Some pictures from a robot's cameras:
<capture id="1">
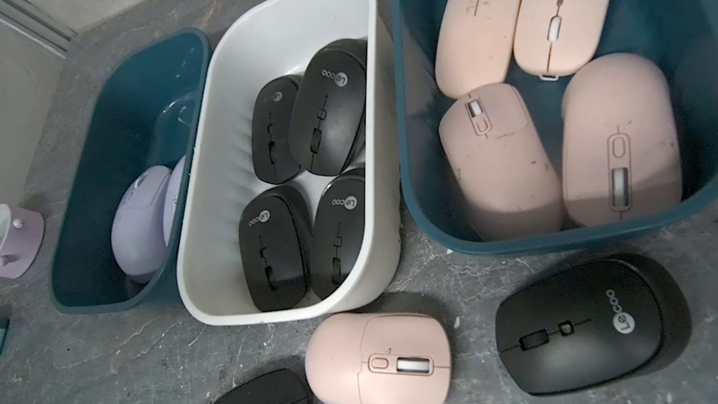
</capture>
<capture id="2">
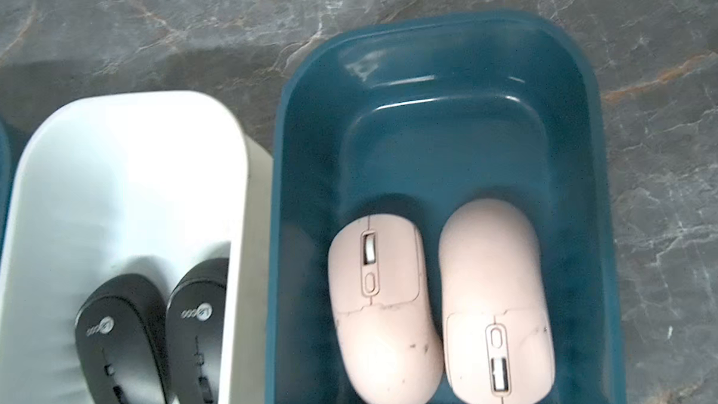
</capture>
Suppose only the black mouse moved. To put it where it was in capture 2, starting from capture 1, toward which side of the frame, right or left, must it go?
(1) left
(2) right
1
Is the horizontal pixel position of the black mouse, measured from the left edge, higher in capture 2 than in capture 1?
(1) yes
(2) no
2
